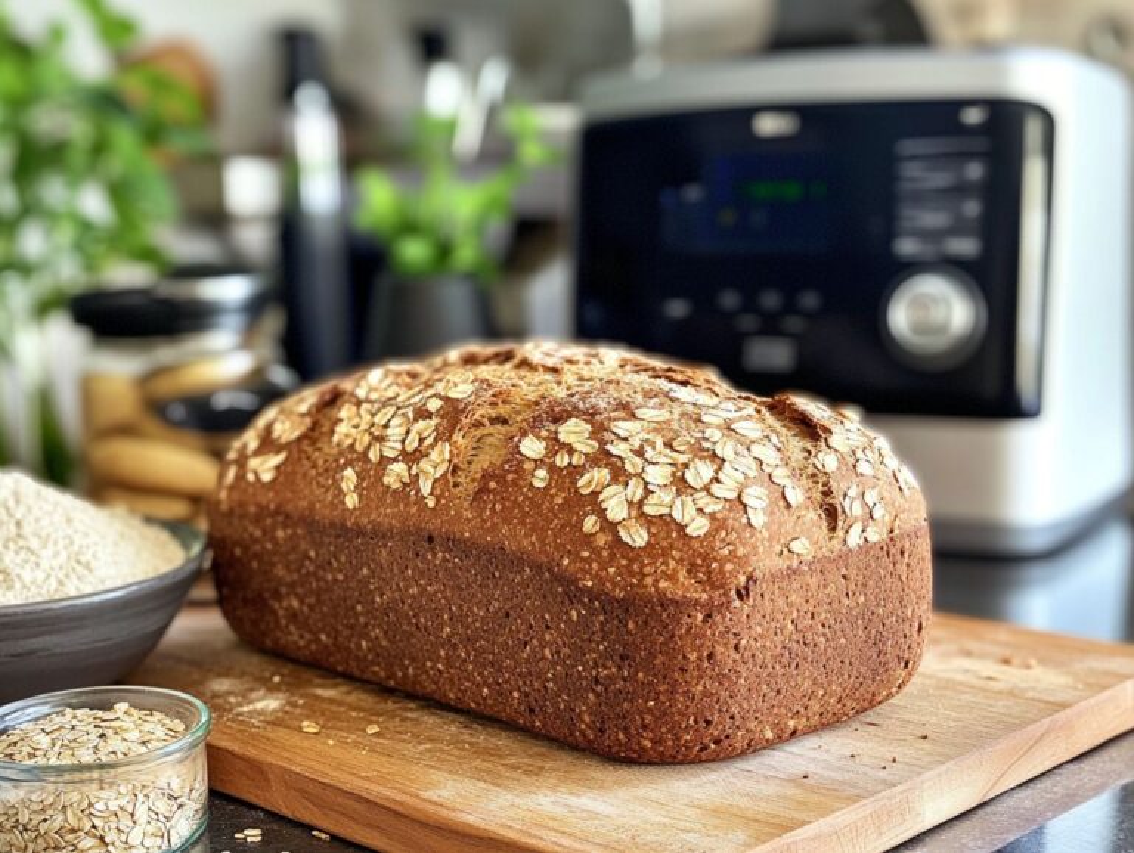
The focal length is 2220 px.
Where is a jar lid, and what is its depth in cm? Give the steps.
Position in the image: (176, 304)
Edges: (73, 316), (270, 292)
Apparent span = √((270 - 73)² + (316 - 292)²) = 198 px
Actual span ≈ 10.0 cm
Depth = focal length · actual span / apparent span = 2220 · 10.0 / 198 = 112.1 cm
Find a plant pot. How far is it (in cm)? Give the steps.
Position in the image: (424, 316)
Edges: (366, 326), (488, 304)
Apparent span = √((488 - 366)² + (326 - 304)²) = 124 px
Actual span ≈ 7.6 cm
Depth = focal length · actual span / apparent span = 2220 · 7.6 / 124 = 136.1 cm
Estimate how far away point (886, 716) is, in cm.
85.5
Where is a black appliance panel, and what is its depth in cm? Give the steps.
Position in the image: (812, 244)
Edges: (582, 226), (1016, 261)
Apparent span = √((1016 - 582)² + (261 - 226)²) = 435 px
Actual span ≈ 23.1 cm
Depth = focal length · actual span / apparent span = 2220 · 23.1 / 435 = 117.9 cm
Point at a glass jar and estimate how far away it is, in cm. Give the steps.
Position in the image: (174, 385)
Edges: (124, 503), (222, 270)
Apparent span = √((222 - 124)² + (503 - 270)²) = 253 px
Actual span ≈ 12.6 cm
Depth = focal length · actual span / apparent span = 2220 · 12.6 / 253 = 110.6 cm
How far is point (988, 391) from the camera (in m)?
1.138
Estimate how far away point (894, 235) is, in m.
1.153
